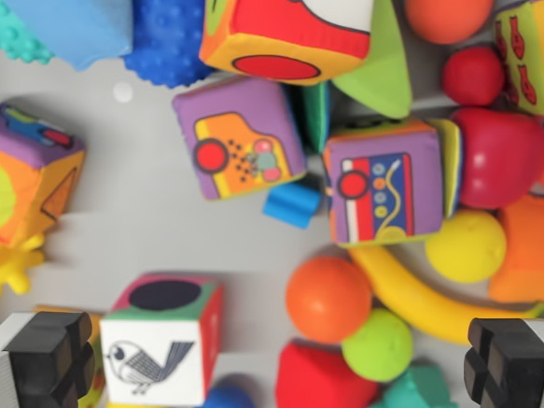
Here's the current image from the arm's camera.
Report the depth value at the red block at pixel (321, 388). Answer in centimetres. 41.7 cm
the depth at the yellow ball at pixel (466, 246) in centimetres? 36.7 cm
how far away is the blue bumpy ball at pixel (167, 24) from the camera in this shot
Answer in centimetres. 30.8 cm
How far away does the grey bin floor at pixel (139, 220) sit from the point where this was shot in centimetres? 43.4 cm
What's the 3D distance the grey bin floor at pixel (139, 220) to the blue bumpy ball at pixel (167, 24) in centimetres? 18.9 cm
